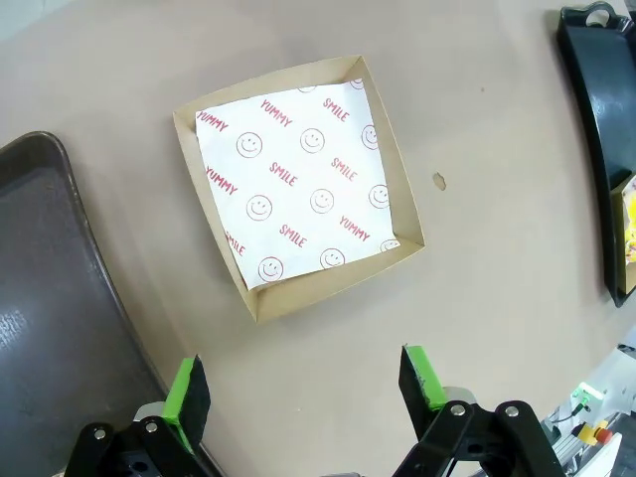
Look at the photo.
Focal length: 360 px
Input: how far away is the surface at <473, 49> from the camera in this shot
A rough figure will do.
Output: About 28 centimetres.
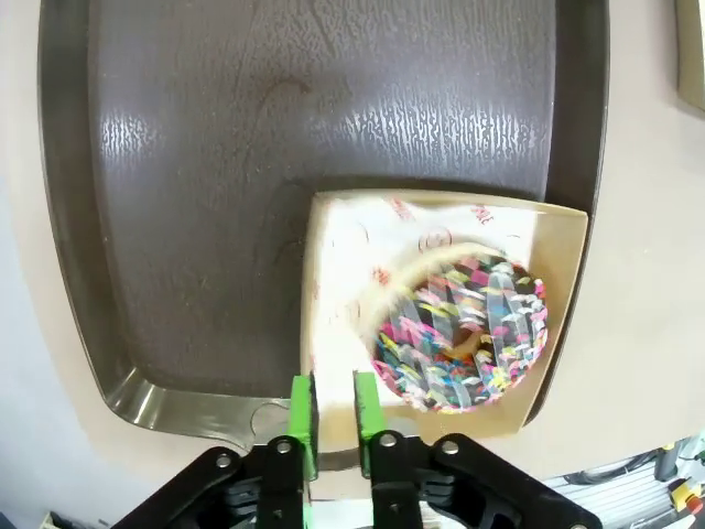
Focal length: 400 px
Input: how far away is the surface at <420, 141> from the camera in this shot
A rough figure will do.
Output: About 19 centimetres.
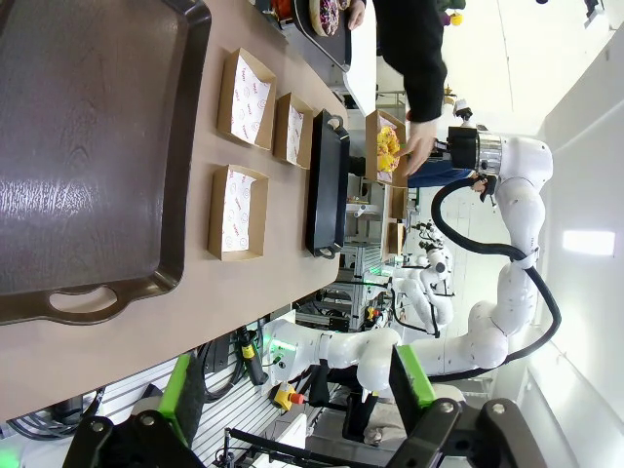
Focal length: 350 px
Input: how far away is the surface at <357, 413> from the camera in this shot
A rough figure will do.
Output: About 284 centimetres.
